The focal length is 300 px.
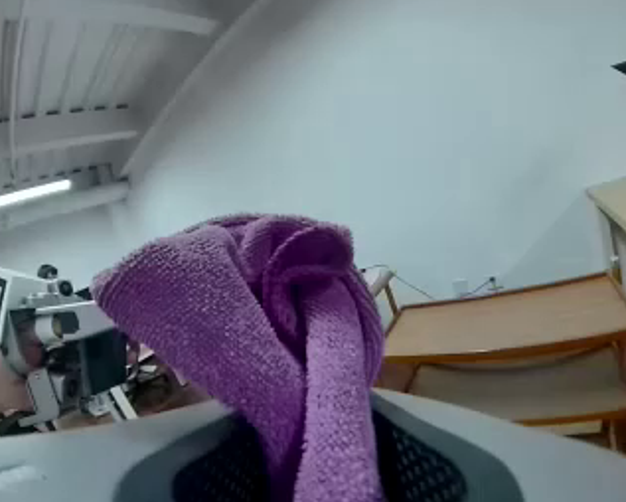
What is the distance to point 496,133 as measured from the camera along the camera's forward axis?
1180mm

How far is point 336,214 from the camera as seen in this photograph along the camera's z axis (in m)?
1.850

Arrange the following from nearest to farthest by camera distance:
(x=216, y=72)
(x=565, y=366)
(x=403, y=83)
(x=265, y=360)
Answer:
1. (x=265, y=360)
2. (x=565, y=366)
3. (x=403, y=83)
4. (x=216, y=72)

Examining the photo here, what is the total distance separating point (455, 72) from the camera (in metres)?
1.196

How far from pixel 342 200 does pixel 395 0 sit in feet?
3.818

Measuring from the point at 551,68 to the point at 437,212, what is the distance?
0.890 m

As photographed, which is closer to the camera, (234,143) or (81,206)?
(234,143)

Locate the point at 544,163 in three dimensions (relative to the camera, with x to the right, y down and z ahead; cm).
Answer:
(104.0, -39.7, 108.8)

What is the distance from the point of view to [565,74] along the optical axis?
2.974 ft

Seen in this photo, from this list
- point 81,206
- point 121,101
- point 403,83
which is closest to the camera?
point 403,83

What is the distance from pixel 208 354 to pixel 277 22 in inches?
86.01

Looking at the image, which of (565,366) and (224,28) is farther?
(224,28)

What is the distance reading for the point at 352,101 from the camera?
1.552 metres

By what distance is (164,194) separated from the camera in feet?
10.041

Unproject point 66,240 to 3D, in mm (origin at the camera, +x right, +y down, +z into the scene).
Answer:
(-3173, -122, 3241)

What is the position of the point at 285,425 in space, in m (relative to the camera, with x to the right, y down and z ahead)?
(-0.008, 0.049, 0.077)

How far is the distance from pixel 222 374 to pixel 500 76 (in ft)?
5.161

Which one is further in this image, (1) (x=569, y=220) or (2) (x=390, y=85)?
(2) (x=390, y=85)

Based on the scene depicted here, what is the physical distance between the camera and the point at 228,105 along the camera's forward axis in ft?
6.901

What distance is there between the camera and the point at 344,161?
5.590ft

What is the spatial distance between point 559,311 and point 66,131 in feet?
11.309

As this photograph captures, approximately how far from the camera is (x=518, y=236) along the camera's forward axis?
4.115 ft

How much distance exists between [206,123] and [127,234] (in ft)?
7.435
